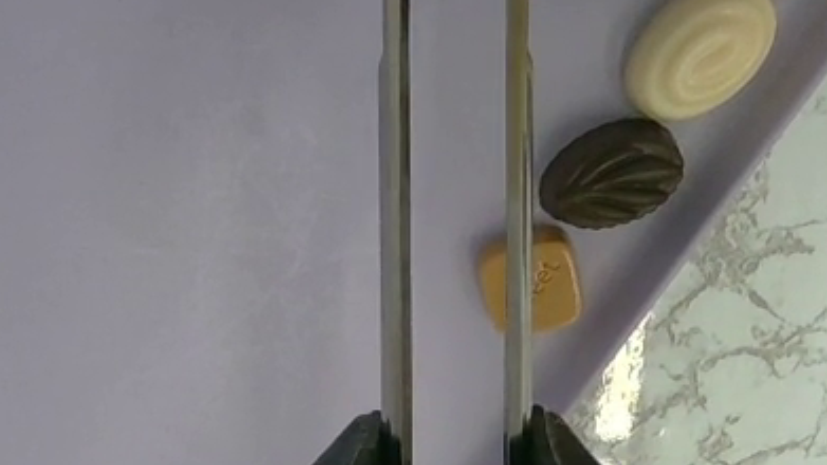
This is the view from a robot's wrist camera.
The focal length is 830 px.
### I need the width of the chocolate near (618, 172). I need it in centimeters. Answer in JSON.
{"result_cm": 2.4}

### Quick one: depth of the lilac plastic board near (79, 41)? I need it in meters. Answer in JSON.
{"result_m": 0.195}

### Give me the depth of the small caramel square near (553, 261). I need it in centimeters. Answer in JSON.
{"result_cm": 21.5}

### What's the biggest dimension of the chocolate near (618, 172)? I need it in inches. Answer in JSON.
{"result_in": 1.4}

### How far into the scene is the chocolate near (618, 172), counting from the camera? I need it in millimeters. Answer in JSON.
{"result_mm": 201}

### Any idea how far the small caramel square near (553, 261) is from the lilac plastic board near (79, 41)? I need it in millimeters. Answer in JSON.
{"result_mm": 127}

